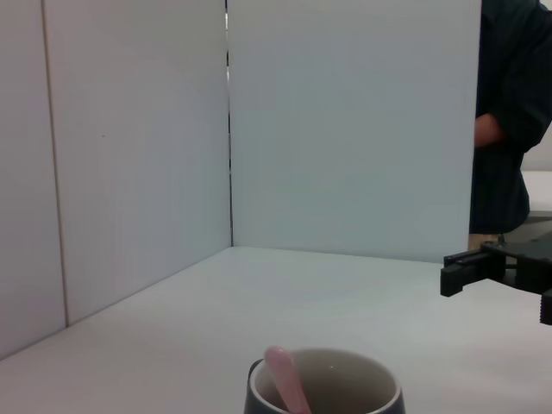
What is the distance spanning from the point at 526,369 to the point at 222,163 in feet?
1.875

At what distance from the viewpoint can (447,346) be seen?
1.705ft

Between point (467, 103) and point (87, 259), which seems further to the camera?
point (467, 103)

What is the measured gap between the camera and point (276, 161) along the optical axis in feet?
2.956

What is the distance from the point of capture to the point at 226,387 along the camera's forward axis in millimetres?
447

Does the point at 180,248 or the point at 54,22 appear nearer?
the point at 54,22

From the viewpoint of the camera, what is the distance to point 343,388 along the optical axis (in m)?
0.306

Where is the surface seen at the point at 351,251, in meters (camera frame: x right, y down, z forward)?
(0.135, 0.070, 0.871)

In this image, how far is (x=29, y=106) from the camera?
0.519 meters

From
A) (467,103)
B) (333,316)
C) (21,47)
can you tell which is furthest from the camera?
(467,103)

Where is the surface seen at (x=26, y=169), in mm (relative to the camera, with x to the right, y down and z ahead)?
(-240, -39, 522)

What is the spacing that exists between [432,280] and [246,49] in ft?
1.579

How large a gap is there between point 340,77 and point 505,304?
0.415 meters

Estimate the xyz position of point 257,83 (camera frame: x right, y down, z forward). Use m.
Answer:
(-0.022, -0.214, 0.891)

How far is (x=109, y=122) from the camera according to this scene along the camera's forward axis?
0.623 meters

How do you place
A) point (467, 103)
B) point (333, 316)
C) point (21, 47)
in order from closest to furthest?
point (21, 47) → point (333, 316) → point (467, 103)

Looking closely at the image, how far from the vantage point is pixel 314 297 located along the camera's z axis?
26.25 inches

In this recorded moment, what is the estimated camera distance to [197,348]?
0.523 m

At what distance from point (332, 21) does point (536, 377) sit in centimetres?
58.6

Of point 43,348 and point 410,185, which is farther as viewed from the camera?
point 410,185

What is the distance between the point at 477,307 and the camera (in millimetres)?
622

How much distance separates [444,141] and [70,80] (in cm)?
52.0

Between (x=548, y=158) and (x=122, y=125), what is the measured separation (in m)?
1.484
